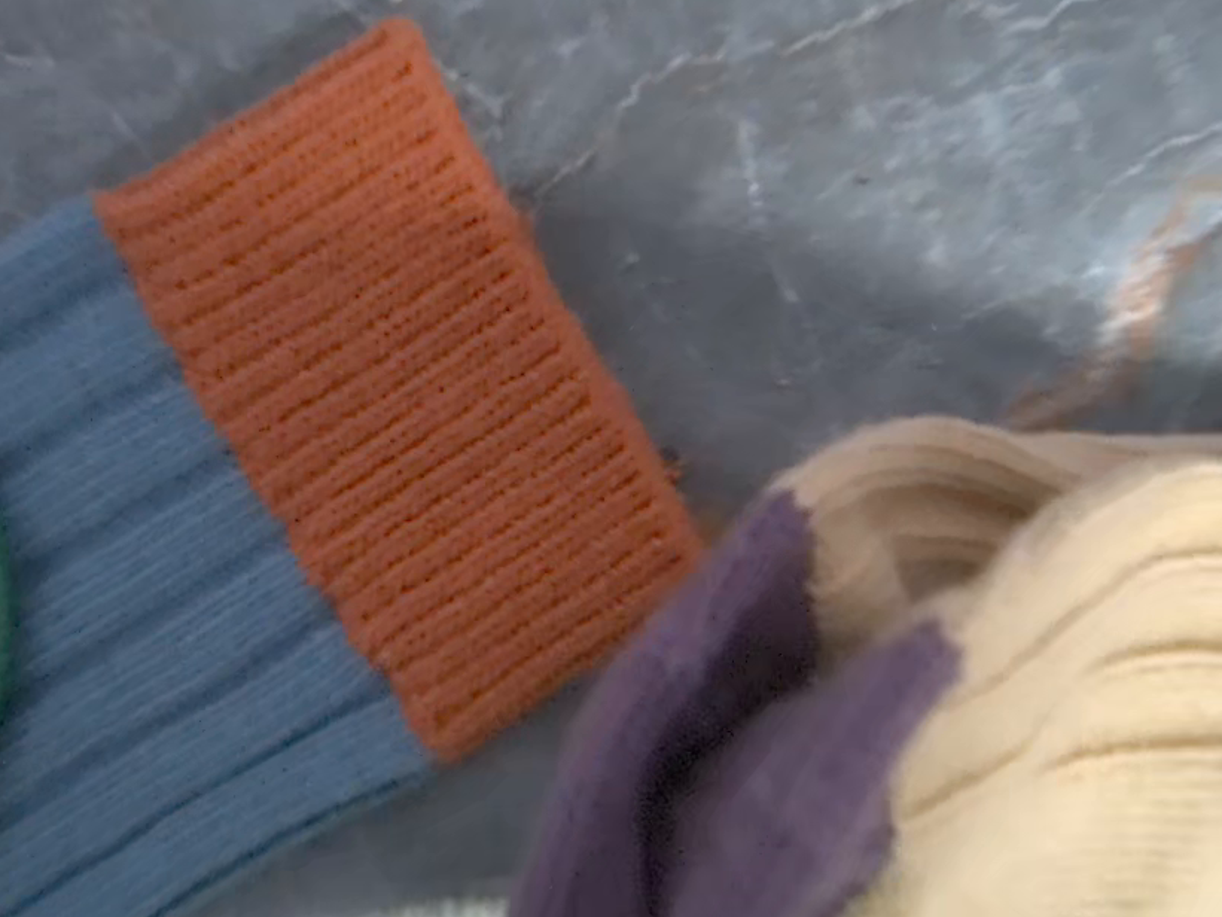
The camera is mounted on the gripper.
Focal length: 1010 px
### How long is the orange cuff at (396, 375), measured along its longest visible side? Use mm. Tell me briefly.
The longest side of the orange cuff at (396, 375) is approximately 70 mm.

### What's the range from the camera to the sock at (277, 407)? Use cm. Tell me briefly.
From the lens, the sock at (277, 407) is about 11.4 cm away.

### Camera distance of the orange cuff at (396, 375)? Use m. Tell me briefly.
From where the picture was taken, the orange cuff at (396, 375) is about 0.116 m away.

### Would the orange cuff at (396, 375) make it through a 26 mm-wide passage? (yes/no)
no

